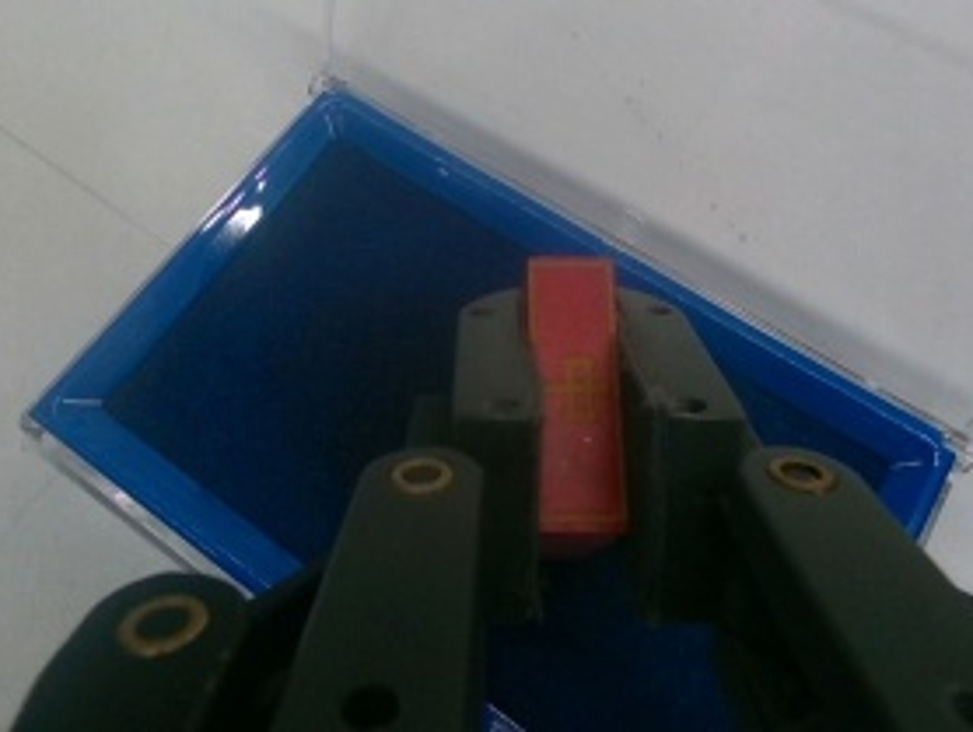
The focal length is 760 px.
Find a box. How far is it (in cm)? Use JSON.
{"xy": [285, 327], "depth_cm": 13.5}
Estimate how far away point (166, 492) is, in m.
0.12
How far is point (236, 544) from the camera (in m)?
0.12
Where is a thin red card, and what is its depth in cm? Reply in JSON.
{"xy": [579, 401], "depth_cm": 9.1}
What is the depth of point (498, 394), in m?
0.08
